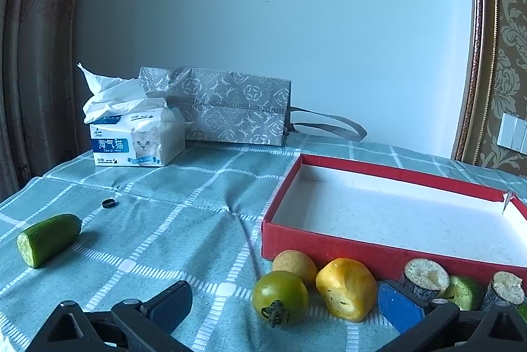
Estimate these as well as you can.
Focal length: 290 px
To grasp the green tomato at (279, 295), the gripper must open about 3 cm.
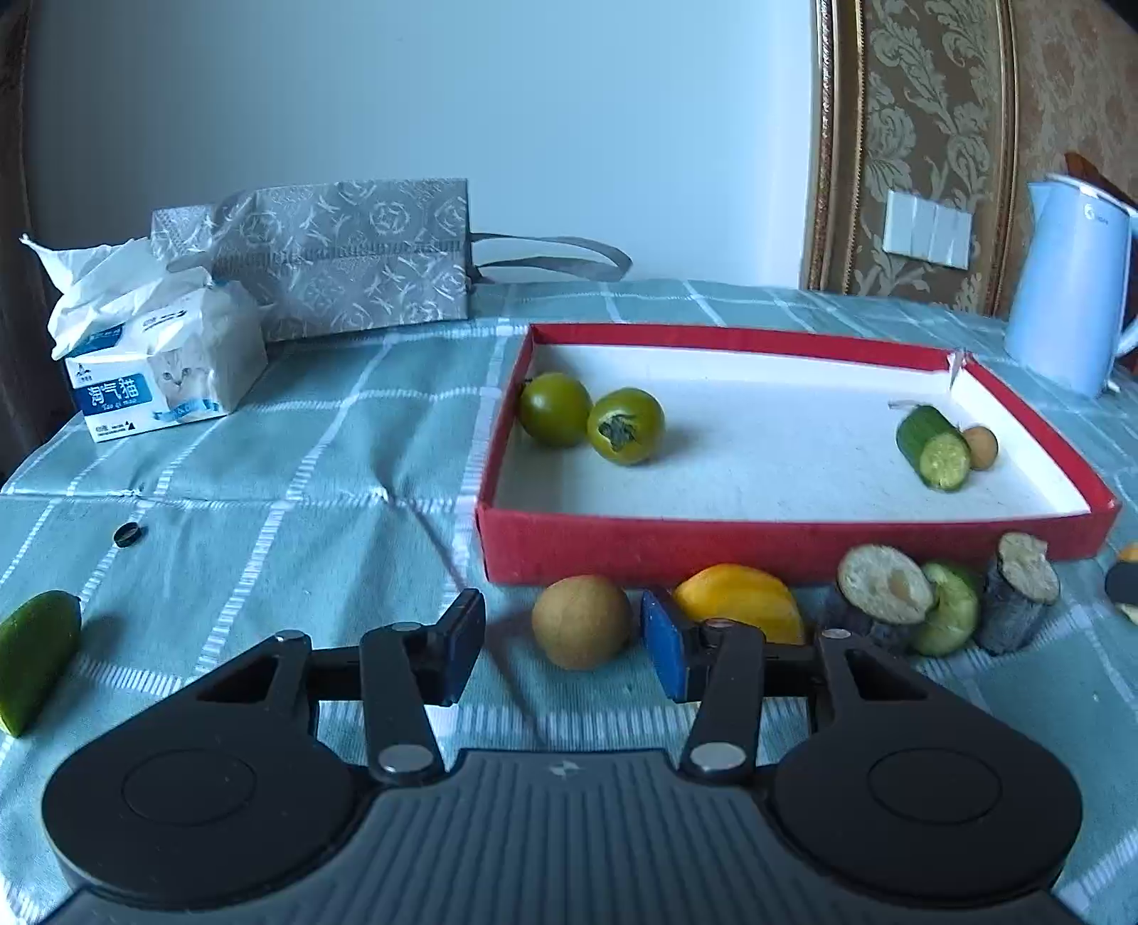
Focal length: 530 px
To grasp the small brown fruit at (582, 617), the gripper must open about 3 cm.
